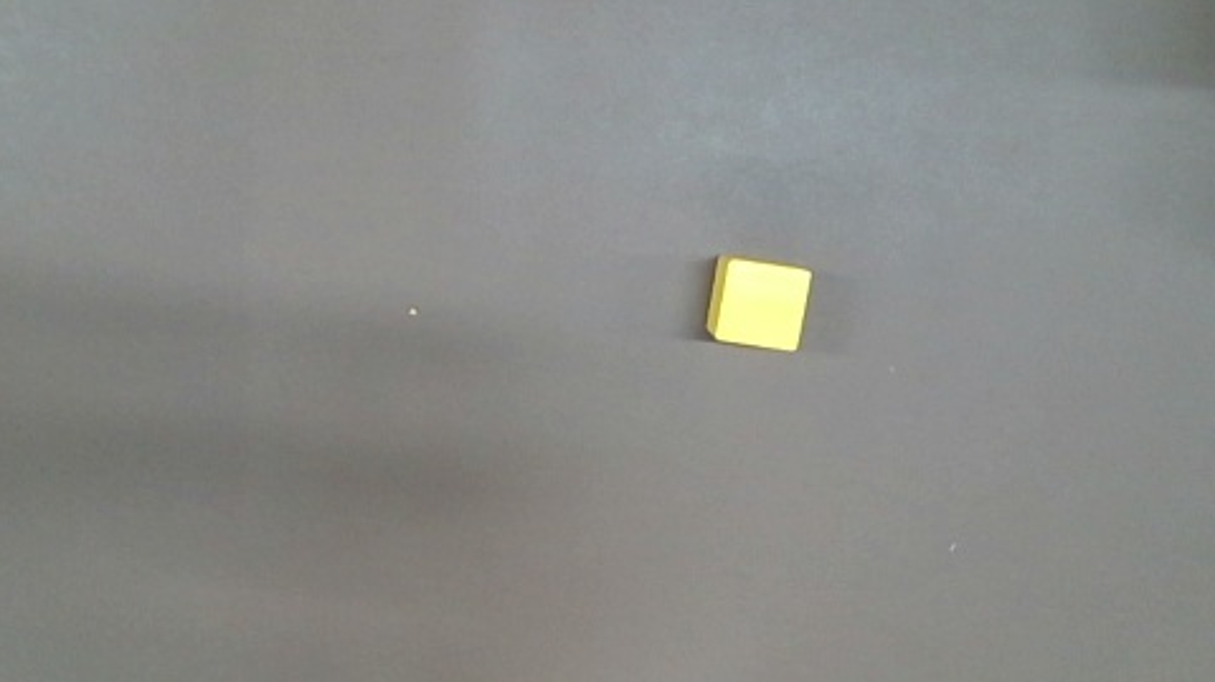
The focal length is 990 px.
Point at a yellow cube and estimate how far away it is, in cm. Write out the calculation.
Pixel: (759, 297)
Opposite edges: (714, 296), (804, 311)
Size in pixels = sqrt((804 - 714)**2 + (311 - 296)**2) = 91 px
True size ~ 5.4 cm
Distance from the camera = focal length * true size / size in pixels = 990 * 5.4 / 91 = 58.7 cm
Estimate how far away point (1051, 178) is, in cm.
61.2
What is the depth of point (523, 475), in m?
0.660
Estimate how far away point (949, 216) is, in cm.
61.9
